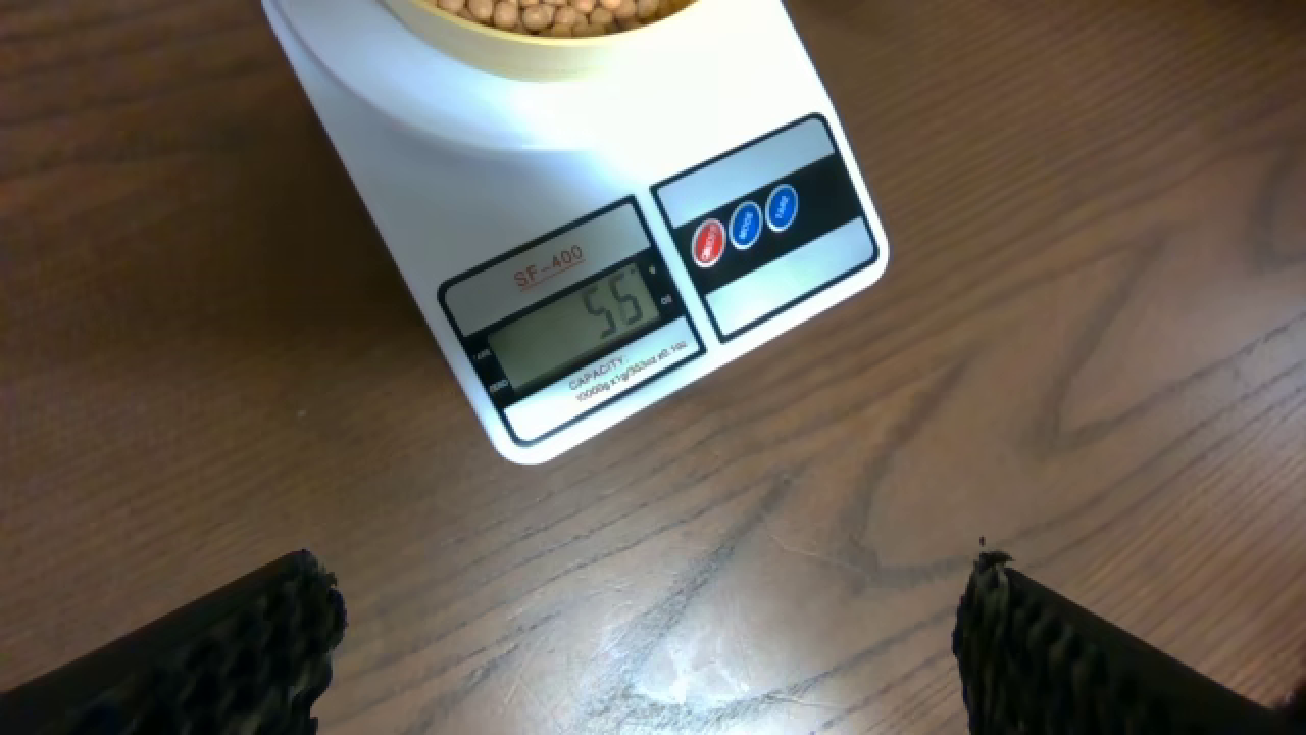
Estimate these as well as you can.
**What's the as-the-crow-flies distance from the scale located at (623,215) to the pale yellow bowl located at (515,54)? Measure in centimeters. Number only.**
6

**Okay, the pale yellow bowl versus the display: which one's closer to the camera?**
pale yellow bowl

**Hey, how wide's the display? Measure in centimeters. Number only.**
2

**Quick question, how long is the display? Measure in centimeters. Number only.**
5

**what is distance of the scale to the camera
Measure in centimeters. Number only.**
21

